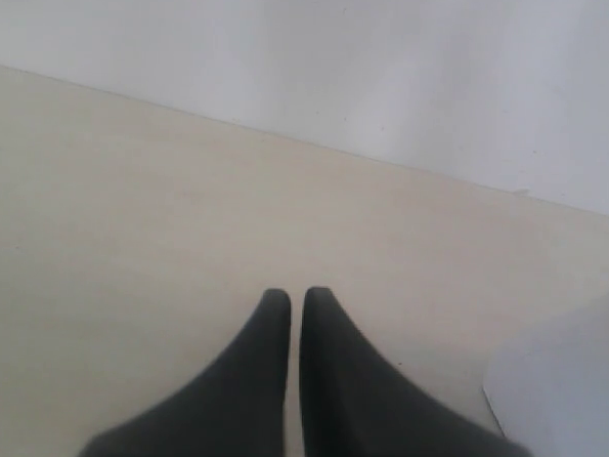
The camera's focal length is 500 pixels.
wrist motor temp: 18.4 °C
Input: Given point (298, 290) and point (553, 427), return the one farther from the camera.
Output: Between point (298, 290) and point (553, 427), the greater distance from the camera belongs to point (298, 290).
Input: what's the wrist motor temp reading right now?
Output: 18.4 °C
Input: Okay, how far behind point (311, 336) does point (488, 294) sit? A rough figure will do.
Output: The range offset of point (488, 294) beyond point (311, 336) is 421 millimetres.
Input: I want the one farther from the camera, the tabletop at (131, 222) or point (568, 177).
Output: Of the tabletop at (131, 222) and point (568, 177), the one with the larger depth is point (568, 177).
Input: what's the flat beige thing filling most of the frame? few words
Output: a plain tabletop or similar surface
Input: Estimate the camera's range to point (498, 226). A rough figure will do.
Output: Looking through the camera, point (498, 226) is about 650 millimetres away.
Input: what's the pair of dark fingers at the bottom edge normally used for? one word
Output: gripping
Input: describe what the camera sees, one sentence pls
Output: Two dark gripper fingers reach over a mostly bare beige surface, with a pale wall behind and part of a whitish object at the lower right.
